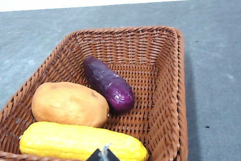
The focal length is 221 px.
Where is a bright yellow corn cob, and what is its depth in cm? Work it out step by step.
Location: (62, 140)
Endpoints: (21, 136), (146, 149)
Size in pixels = √((146 - 21)² + (149 - 136)²) = 126 px
Physical size ≈ 12.6 cm
Depth = focal length · physical size / size in pixels = 221 · 12.6 / 126 = 22.1 cm
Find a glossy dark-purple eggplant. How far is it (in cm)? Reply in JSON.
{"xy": [108, 84], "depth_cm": 27.7}
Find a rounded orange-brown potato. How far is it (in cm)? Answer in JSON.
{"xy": [69, 104], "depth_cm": 23.5}
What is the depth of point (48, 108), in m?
0.24
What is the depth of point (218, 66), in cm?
36.9
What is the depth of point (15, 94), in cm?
26.2
